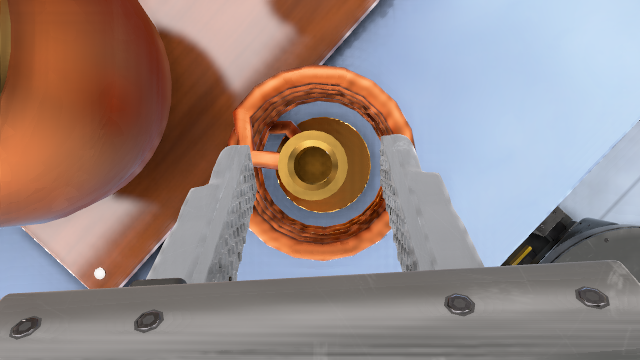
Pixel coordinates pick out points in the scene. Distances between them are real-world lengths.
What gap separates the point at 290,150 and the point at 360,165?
0.125m

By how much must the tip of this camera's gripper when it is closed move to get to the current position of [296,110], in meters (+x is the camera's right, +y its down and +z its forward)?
(-0.015, -0.042, 0.138)

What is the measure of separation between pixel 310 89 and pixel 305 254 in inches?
3.11

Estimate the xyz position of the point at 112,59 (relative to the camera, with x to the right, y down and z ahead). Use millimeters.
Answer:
(-84, -49, 177)

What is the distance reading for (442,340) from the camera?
0.064 meters

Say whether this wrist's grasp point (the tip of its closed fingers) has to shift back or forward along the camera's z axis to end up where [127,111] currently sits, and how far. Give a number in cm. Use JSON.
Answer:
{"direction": "forward", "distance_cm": 2.8}

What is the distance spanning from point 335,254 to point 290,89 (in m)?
0.081

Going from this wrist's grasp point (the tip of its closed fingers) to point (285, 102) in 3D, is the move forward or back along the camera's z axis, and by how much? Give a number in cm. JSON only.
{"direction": "forward", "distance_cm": 6.0}

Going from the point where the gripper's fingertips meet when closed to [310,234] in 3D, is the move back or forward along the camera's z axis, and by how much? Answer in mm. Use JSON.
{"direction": "forward", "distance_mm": 69}

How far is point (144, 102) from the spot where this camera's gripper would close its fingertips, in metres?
0.095

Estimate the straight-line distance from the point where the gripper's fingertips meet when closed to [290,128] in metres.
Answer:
0.103

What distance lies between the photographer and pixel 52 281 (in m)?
0.312

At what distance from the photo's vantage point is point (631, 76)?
29.3 cm

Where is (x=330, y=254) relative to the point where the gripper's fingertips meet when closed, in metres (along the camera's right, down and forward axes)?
(0.006, 0.041, 0.040)

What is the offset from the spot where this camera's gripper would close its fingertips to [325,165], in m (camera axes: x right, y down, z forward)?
(0.003, 0.001, 0.004)

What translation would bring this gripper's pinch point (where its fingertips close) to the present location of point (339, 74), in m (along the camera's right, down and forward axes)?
(0.010, -0.041, 0.030)

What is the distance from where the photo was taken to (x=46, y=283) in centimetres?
31.2

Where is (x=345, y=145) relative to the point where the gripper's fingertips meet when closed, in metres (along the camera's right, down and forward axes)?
(0.017, -0.015, 0.106)

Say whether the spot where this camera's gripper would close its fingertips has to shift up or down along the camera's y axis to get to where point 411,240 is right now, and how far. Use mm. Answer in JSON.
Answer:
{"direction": "down", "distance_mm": 21}

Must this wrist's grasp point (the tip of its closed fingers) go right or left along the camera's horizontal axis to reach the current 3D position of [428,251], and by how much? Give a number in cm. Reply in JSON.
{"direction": "right", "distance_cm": 2.6}
